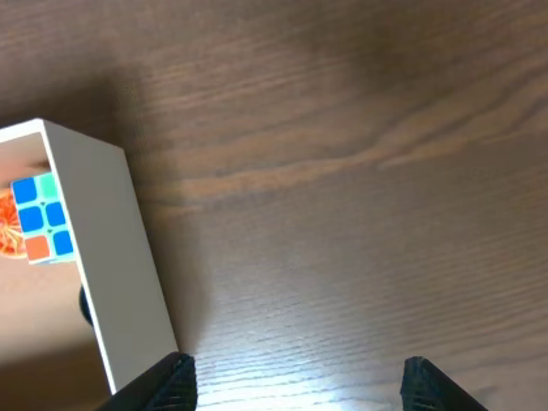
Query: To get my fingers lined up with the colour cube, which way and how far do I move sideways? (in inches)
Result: left: 6.4 inches
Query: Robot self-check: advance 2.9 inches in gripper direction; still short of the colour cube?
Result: yes
